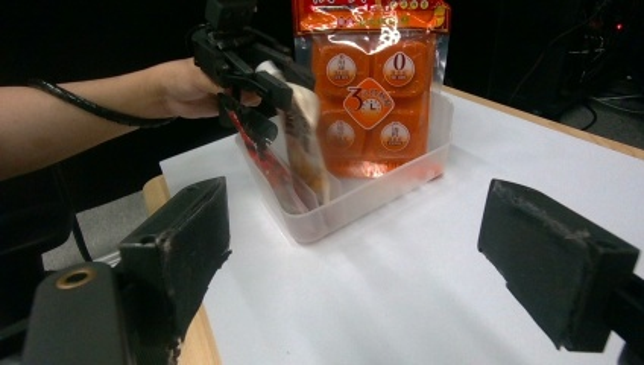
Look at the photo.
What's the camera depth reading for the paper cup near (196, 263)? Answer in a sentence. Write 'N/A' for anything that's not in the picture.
N/A
From the camera, how far is the surface at (59, 49)? Answer in a sentence.
Along the camera's viewing axis, the surface at (59, 49) is 103.4 cm out.
Find the tub. Give the pixel, then the depth in centimeters. Write 'N/A' for anything that's not in the picture.
(365, 195), 35.5 cm
Give a pixel on an orange bag, and its distance along the optical axis in centimeters. Write 'N/A' for anything that's not in the picture.
(371, 98), 40.1 cm
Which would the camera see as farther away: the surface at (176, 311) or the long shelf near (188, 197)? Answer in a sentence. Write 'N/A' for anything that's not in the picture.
N/A
